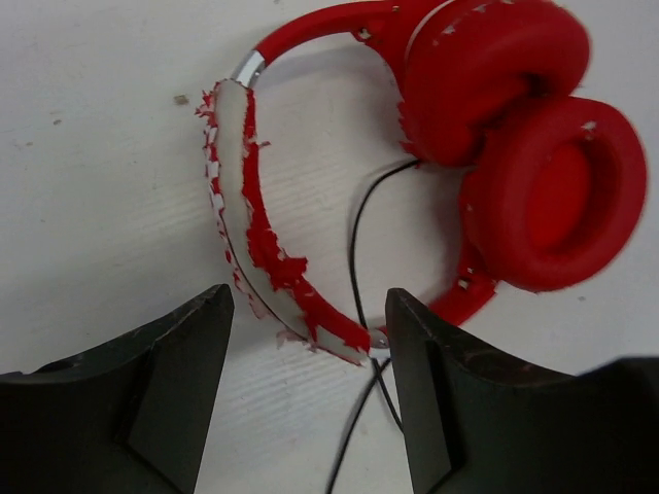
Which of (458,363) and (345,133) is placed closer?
(458,363)

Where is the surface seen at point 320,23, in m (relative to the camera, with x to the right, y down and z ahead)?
(0.000, -0.108, 0.190)

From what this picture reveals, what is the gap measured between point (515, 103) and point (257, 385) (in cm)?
18.6

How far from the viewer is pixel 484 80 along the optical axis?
0.568 feet

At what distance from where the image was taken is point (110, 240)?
18.7cm

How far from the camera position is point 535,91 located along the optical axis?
7.38 inches

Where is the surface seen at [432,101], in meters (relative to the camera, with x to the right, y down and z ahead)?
(0.049, -0.066, 0.177)

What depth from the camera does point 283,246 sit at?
0.681ft

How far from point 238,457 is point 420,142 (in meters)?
0.181

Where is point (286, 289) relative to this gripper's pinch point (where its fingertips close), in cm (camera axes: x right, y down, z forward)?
(-0.9, -0.1, 1.5)

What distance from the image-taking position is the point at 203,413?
11.7 cm

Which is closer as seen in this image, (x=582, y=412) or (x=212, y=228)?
(x=582, y=412)

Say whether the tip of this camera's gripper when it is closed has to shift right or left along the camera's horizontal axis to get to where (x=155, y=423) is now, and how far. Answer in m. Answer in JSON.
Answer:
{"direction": "left", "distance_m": 0.030}

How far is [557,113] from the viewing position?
0.179 meters

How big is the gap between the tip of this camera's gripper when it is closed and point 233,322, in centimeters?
6.8

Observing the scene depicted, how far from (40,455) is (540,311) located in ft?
0.857

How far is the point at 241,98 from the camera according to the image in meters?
0.154

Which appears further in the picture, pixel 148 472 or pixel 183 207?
pixel 183 207

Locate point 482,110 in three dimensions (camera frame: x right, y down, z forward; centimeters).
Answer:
(7.4, -6.5, 18.6)

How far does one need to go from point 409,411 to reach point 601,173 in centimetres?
16.1

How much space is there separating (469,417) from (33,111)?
0.687 feet

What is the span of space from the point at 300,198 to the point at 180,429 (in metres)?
0.134

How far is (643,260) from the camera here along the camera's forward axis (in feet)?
0.889

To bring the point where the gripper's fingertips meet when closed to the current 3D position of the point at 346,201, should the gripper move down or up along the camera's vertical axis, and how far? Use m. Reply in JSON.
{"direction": "up", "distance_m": 0.043}

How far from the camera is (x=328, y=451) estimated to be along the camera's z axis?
0.707 ft

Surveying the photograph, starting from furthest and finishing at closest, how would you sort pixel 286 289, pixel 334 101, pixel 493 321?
1. pixel 493 321
2. pixel 334 101
3. pixel 286 289

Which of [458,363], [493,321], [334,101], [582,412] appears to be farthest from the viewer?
[493,321]
